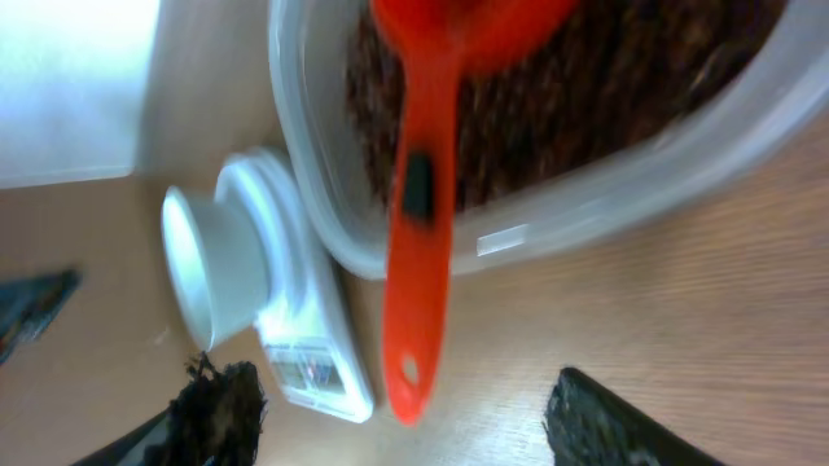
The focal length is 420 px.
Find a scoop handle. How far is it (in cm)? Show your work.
Position in the image: (424, 185)
Opposite edges: (390, 239), (451, 244)
Span in pixels = √((451 − 390)² + (244 − 239)²) = 61 px
True span ≈ 1.6 cm
Distance = focal length × true span ÷ span in pixels = 420 × 1.6 ÷ 61 = 11.0 cm
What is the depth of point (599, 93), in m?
0.099
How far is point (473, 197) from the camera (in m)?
0.132
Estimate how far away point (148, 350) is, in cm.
96.3
